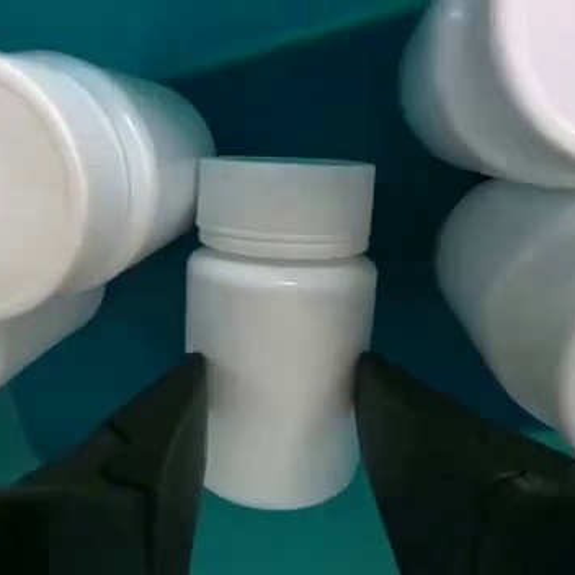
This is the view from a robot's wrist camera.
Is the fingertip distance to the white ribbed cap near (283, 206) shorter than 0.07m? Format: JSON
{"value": true}
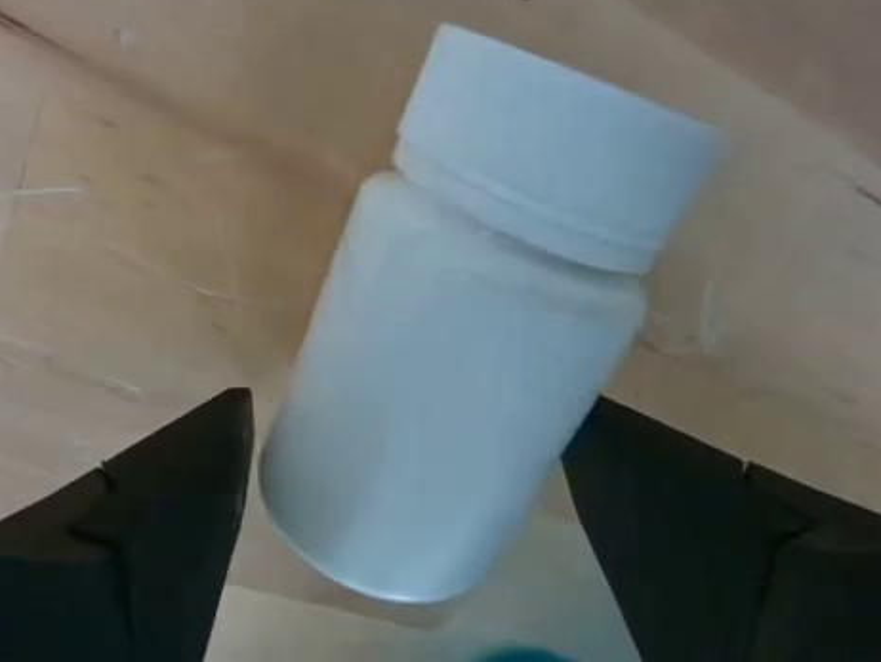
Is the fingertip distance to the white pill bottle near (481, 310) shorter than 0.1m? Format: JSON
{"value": true}
